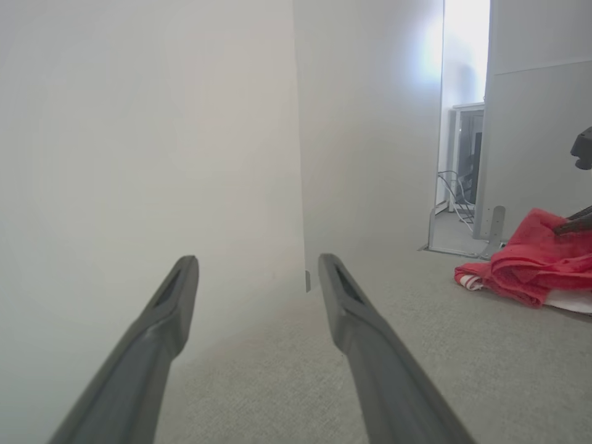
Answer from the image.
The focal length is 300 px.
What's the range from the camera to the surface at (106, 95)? 31.5 cm
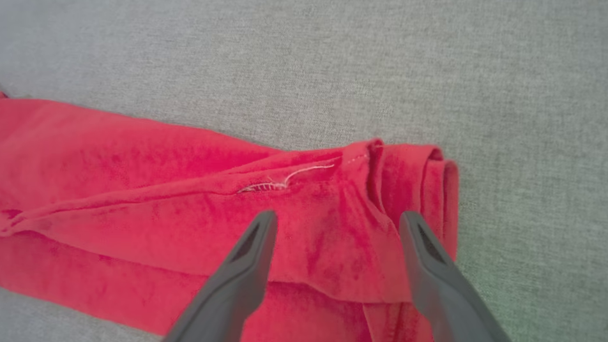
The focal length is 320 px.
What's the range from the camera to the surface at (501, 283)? 12.6 cm
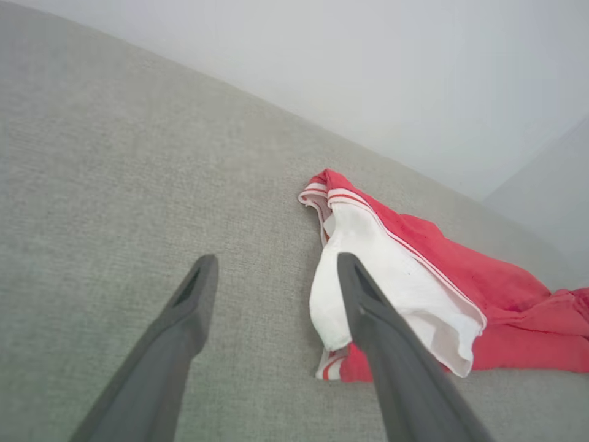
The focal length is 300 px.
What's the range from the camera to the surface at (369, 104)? 59.7 cm
